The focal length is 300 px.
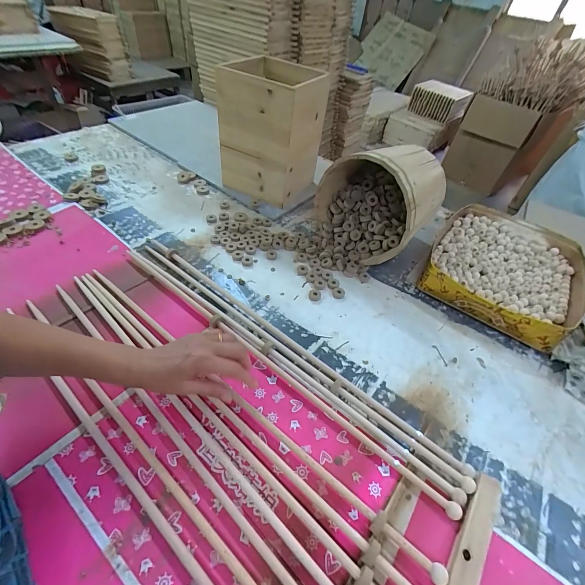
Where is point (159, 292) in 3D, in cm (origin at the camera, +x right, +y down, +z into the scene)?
(-25.6, 0.0, 57.0)

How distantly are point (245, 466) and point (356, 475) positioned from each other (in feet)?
0.487

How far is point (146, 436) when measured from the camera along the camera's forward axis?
40.2 centimetres

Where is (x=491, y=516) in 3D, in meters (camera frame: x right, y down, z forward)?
(0.240, 0.271, 0.360)

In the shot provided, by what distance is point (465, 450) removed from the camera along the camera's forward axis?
42.9cm

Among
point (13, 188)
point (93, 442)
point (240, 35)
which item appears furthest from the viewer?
point (240, 35)

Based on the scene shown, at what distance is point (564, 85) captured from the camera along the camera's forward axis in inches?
63.25

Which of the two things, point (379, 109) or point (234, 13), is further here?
point (379, 109)

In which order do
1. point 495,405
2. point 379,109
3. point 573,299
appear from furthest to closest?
1. point 379,109
2. point 573,299
3. point 495,405

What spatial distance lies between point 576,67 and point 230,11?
6.153 feet

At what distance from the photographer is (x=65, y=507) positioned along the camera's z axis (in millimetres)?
341

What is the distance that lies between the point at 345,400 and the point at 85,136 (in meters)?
1.137

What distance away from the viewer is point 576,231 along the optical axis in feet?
3.871

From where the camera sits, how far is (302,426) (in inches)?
17.00

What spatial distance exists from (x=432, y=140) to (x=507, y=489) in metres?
2.239

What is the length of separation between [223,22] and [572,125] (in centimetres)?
192.3

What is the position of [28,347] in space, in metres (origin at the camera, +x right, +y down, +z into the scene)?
(-0.297, 0.062, 0.335)

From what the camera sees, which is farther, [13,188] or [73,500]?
[13,188]

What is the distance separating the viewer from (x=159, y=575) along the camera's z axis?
31.2 centimetres

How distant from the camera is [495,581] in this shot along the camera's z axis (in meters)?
0.337

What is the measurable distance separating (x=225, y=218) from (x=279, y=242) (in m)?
0.161

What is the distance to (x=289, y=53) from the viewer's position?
3.938 ft

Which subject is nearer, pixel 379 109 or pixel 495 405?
pixel 495 405
